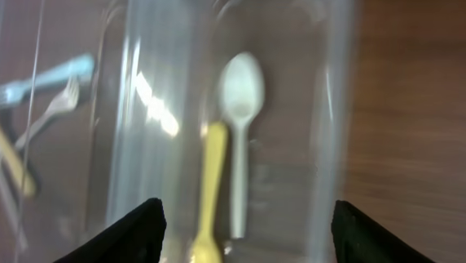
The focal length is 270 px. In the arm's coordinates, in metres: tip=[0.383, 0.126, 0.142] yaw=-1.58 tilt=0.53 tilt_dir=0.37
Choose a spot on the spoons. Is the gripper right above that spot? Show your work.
Spoons: at (241, 124)
Going straight down, the gripper lands at: (283, 162)
Error right in the image ≈ -0.040 m
Error up in the image ≈ 0.035 m
Image right, in the arm's axes = (cos(yaw), sin(yaw)) = (cos(-1.58), sin(-1.58)) = (-0.009, -1.000)
Image up, in the arm's axes = (-sin(yaw), cos(yaw)) = (1.000, -0.009)
Move = error right × image right + error up × image up = -0.040 × (-0.009, -1.000) + 0.035 × (1.000, -0.009) = (0.035, 0.040) m
New position = tip + move = (0.383, 0.126) + (0.035, 0.040) = (0.418, 0.166) m
Distance to move = √(0.035² + 0.040²) = 0.053 m
Lined up (within 0.02 m)? 0.053 ≥ 0.02, so no
